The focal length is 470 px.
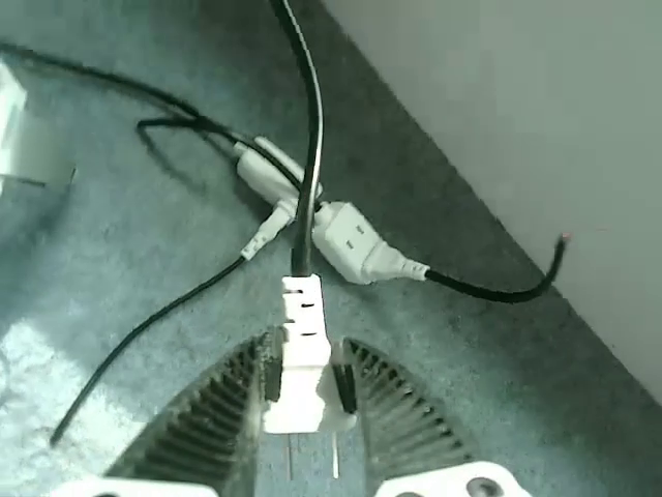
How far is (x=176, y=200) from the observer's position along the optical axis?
0.27 m

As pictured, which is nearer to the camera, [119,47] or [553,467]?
[119,47]

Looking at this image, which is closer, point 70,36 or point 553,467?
point 70,36

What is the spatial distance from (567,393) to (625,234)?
133 mm

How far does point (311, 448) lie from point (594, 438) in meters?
0.23

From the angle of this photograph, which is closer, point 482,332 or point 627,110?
point 627,110

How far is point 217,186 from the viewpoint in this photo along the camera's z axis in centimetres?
28.2

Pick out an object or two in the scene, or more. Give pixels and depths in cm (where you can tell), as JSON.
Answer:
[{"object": "socket", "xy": [352, 242], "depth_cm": 28.1}, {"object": "white plug", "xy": [299, 332]}]

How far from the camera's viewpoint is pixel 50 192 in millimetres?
244

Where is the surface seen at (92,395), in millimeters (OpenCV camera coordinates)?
(-126, 73, 235)

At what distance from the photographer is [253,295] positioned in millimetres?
279

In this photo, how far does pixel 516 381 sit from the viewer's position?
347 millimetres

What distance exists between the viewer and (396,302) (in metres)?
0.32

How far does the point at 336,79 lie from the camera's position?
330 mm

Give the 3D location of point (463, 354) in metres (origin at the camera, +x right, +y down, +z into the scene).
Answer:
(0.086, 0.075, 0.333)

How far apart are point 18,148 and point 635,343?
0.42 meters

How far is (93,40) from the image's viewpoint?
0.872 feet

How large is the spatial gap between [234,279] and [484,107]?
0.20 m
